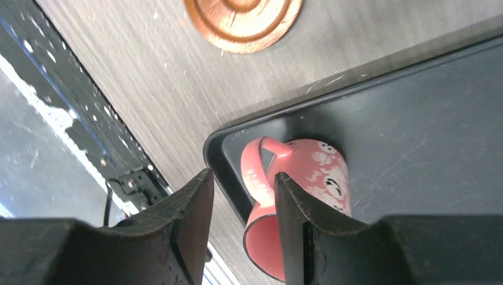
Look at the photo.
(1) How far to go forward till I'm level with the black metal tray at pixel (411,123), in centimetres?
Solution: I'd say 8.9 cm.
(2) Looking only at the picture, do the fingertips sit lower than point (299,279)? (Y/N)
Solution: N.
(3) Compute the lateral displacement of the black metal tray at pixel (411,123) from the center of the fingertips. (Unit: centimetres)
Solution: About 15.8 cm right, I think.
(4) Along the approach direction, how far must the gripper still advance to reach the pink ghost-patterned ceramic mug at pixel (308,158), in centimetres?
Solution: About 6.3 cm along the axis.
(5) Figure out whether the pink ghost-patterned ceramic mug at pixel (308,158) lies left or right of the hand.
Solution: Should be right.
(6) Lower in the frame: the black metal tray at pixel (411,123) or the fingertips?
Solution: In the frame, the fingertips appear lower than the black metal tray at pixel (411,123).
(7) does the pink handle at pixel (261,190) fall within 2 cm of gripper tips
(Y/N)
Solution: N
